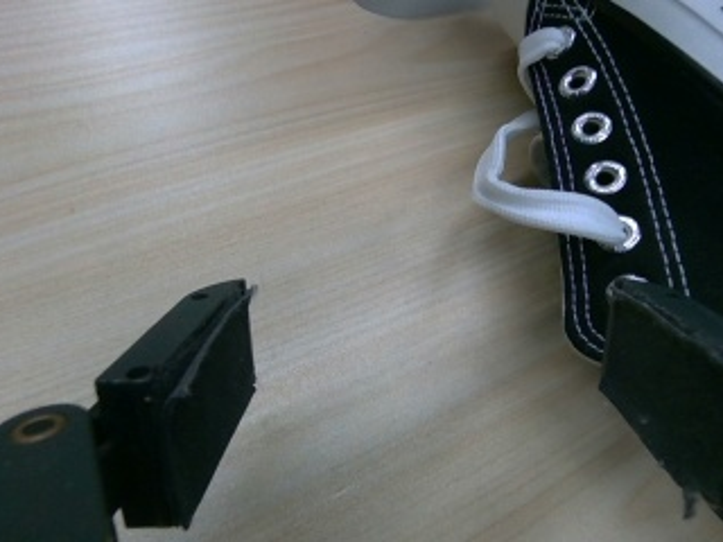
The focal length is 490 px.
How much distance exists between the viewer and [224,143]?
0.573ft

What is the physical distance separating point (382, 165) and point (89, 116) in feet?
0.34

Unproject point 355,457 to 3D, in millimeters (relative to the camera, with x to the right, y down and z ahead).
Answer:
(-1, 46, 122)

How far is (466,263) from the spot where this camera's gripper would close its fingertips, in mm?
50

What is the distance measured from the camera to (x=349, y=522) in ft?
0.37

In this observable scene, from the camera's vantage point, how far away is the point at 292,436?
12.3cm

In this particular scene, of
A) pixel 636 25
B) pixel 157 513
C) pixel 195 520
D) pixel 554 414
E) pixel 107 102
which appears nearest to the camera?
pixel 157 513

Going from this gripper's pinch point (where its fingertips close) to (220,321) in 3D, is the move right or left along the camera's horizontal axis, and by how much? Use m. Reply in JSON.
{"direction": "left", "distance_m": 0.040}

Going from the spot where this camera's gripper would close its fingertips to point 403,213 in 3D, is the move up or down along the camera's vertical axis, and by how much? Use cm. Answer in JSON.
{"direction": "up", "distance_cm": 2.7}

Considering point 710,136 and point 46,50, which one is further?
point 46,50

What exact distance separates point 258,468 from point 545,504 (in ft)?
0.23

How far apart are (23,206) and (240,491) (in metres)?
0.11

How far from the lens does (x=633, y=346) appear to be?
8.6cm

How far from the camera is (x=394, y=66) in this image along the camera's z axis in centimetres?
21.3

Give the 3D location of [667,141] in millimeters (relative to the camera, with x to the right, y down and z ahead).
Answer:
(96, -41, 148)

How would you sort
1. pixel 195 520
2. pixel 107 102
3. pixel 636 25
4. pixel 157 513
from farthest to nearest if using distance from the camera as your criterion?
pixel 107 102
pixel 636 25
pixel 195 520
pixel 157 513

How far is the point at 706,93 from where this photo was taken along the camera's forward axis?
143 millimetres

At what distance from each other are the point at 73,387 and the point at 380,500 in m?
0.08

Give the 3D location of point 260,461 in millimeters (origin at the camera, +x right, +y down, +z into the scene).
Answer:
(-24, 46, 119)

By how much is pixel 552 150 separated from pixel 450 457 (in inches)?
4.29

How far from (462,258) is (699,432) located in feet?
0.31

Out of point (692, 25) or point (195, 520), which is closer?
point (195, 520)

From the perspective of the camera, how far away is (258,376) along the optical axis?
0.13m

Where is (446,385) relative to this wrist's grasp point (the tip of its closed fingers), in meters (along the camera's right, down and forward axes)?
(0.007, 0.024, 0.022)

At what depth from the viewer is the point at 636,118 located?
6.07 inches

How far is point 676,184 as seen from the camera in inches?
5.64
